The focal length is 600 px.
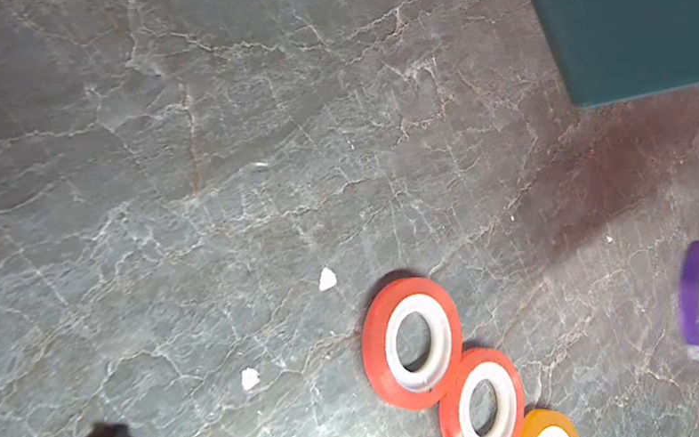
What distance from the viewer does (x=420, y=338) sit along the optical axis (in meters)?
0.298

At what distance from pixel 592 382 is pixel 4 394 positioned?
0.984ft

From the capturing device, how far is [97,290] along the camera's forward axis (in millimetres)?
226

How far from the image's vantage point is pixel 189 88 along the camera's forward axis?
247 millimetres

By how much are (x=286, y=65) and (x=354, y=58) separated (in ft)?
0.126

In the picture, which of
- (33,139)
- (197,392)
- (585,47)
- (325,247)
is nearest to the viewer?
(585,47)

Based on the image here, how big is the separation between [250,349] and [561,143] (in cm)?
23.3

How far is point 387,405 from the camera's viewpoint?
28.6 centimetres

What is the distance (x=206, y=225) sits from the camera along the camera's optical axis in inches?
9.75

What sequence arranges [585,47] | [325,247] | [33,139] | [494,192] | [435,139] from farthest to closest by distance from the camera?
[494,192] > [435,139] > [325,247] > [33,139] > [585,47]

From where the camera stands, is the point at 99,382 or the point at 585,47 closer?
the point at 585,47

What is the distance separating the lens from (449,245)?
315mm

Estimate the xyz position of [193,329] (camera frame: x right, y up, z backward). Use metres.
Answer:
(-0.056, -0.036, -0.243)

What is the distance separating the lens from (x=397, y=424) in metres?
0.288

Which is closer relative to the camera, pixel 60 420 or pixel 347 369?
pixel 60 420

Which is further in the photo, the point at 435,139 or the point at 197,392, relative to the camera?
the point at 435,139

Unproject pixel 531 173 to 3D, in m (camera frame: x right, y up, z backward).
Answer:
(0.112, 0.026, -0.356)

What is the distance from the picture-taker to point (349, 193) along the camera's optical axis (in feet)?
0.933

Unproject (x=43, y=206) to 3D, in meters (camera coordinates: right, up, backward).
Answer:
(-0.101, 0.006, -0.219)

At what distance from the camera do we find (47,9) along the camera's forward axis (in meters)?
0.222

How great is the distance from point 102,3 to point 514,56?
0.235 metres

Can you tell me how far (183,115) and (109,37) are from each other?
1.49 inches

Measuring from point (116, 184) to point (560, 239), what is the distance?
255 mm
